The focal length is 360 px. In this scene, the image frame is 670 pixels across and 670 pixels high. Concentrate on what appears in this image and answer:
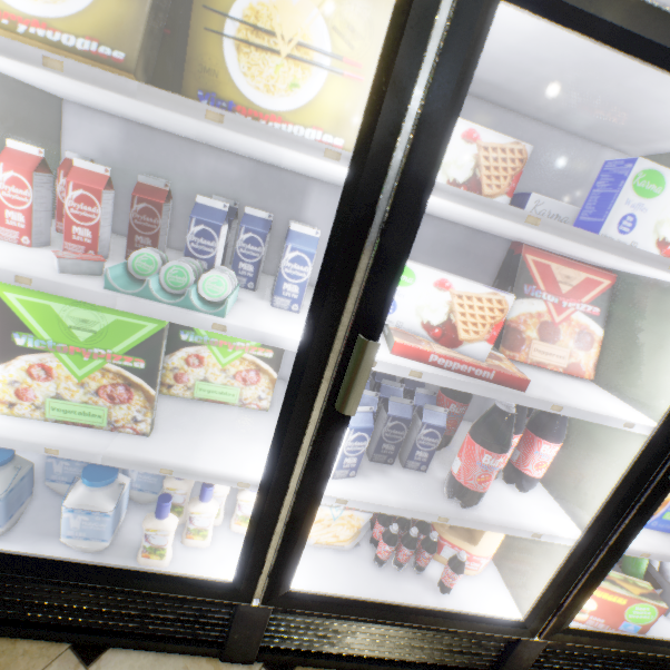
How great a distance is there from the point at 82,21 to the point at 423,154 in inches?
28.7

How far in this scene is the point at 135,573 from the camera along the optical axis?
3.43 ft

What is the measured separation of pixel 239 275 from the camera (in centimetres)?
113

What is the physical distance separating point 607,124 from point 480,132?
21.8 inches

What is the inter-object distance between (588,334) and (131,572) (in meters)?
1.67

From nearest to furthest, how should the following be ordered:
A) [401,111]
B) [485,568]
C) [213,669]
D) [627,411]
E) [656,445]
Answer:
1. [401,111]
2. [656,445]
3. [627,411]
4. [213,669]
5. [485,568]

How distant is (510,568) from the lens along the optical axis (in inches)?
58.4

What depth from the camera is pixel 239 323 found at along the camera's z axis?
2.81 feet

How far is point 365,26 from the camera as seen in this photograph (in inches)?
29.2

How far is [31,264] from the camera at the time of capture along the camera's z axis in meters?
0.82

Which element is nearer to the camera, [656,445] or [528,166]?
[656,445]

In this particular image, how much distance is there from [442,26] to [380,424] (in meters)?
1.04

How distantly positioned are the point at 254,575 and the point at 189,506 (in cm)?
30

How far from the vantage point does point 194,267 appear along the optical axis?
0.90 m

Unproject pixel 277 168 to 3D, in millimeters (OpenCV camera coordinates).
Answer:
(-211, -609, 1292)

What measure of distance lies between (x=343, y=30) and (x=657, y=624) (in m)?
2.41

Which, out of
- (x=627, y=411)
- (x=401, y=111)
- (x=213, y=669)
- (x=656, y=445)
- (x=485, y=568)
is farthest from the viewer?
(x=485, y=568)

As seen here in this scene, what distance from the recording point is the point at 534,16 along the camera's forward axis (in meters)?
0.65

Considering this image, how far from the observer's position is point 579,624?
4.66 feet

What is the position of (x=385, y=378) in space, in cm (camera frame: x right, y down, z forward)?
(20, 17, 142)

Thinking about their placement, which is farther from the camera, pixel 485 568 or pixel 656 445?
pixel 485 568

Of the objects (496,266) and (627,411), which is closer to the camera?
(627,411)

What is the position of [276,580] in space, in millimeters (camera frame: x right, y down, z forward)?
(-181, 752, 1096)
